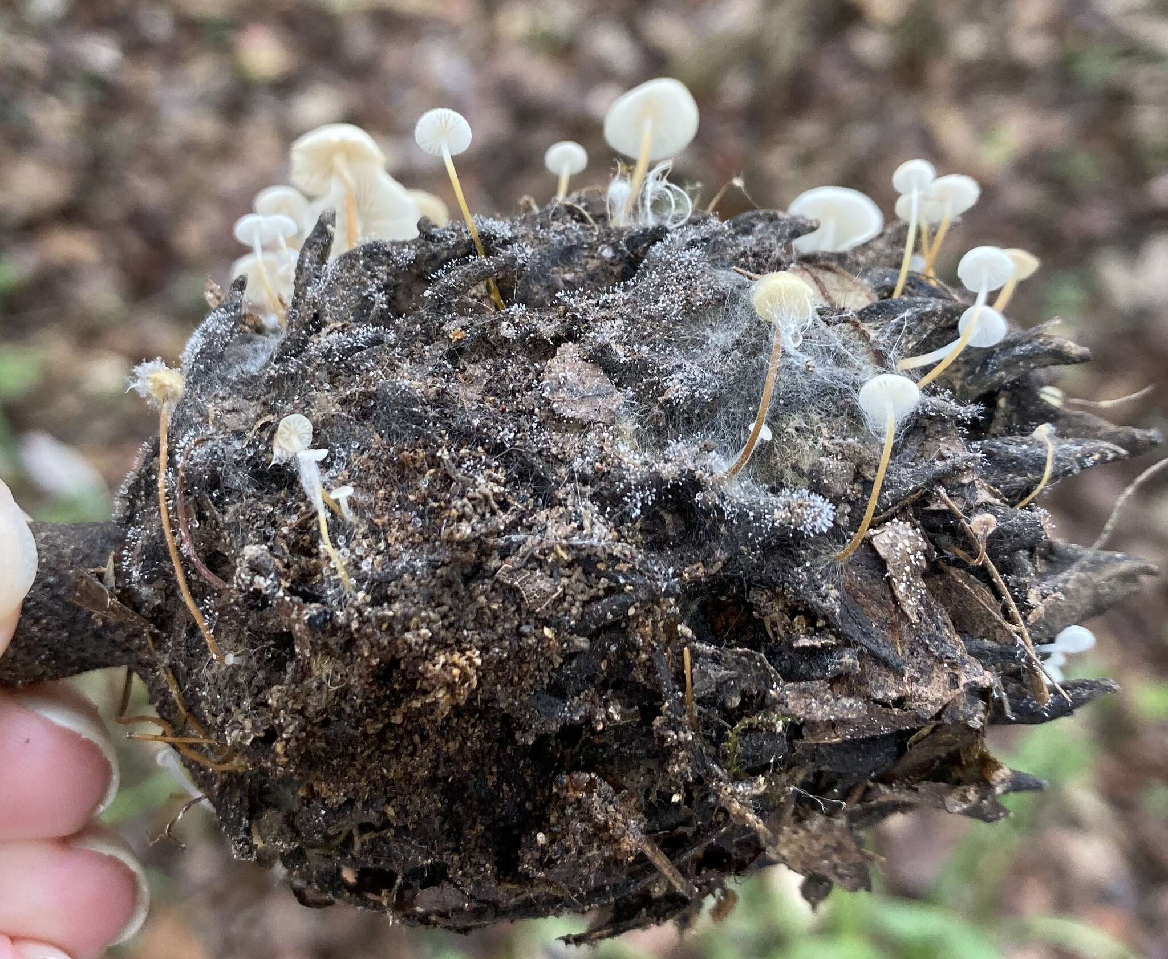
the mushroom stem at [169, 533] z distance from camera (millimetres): 90
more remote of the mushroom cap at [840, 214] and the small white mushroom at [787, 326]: mushroom cap
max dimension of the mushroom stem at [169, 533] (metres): 0.02
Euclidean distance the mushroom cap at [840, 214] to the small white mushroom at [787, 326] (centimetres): 3
